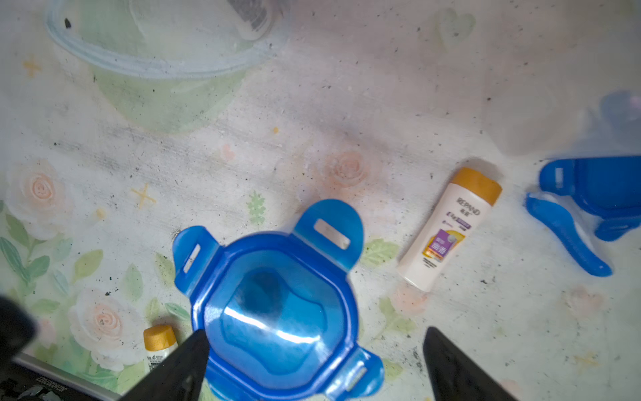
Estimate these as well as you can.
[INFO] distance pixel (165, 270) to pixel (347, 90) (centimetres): 29.1
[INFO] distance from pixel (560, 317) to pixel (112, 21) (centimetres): 57.2
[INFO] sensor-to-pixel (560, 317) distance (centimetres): 24.5
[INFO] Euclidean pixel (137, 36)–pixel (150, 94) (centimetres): 5.6
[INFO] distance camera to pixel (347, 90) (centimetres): 23.2
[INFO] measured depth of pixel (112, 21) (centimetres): 24.3
